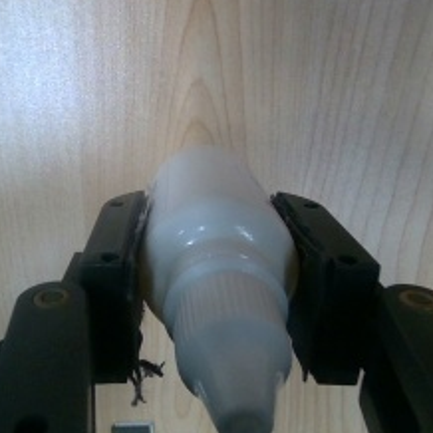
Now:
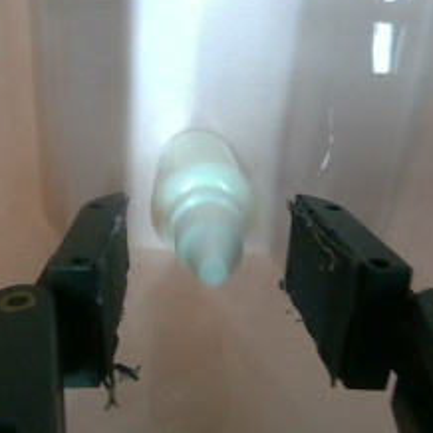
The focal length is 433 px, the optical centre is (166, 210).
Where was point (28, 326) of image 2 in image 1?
on the gripper
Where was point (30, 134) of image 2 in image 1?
out of view
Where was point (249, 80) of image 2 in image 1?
out of view
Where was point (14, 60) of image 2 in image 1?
out of view
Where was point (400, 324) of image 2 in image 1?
on the gripper
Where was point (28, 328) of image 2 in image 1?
on the gripper
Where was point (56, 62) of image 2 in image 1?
out of view
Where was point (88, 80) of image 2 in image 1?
out of view
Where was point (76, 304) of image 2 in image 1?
on the gripper
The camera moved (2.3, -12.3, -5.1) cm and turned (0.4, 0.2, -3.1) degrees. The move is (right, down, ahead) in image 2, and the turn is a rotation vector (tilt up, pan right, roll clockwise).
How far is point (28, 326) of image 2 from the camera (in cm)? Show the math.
In image 1: it moves with the camera, so can't triangulate
Depth by eye ~ 6.2 cm
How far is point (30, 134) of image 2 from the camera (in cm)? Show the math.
In image 1: out of view, so can't triangulate
Depth by eye ~ 16.5 cm
